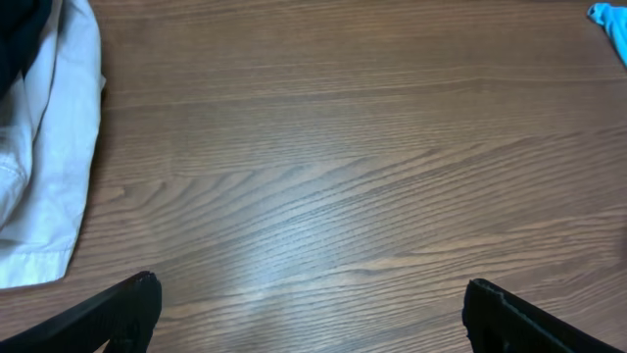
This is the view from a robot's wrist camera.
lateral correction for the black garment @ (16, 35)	Left.
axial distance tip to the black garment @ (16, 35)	189 mm.
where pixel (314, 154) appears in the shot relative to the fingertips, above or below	Above.
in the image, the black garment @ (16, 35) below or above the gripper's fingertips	Above.
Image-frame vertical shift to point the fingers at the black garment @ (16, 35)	Up.
